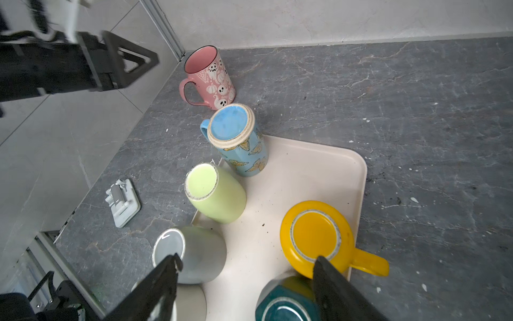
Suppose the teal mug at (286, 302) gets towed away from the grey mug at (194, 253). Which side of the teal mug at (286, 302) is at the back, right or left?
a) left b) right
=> a)
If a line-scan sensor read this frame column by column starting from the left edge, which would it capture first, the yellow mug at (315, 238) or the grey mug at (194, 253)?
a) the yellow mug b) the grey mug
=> b)
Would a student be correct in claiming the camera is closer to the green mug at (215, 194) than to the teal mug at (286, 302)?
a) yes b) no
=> b)
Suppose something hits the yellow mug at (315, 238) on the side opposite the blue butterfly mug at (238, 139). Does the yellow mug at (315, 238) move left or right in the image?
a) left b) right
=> a)
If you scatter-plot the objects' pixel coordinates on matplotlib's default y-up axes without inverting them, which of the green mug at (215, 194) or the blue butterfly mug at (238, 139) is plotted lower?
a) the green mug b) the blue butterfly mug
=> b)
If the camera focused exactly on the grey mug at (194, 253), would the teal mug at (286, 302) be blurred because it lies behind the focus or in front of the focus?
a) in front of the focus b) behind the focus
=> a)
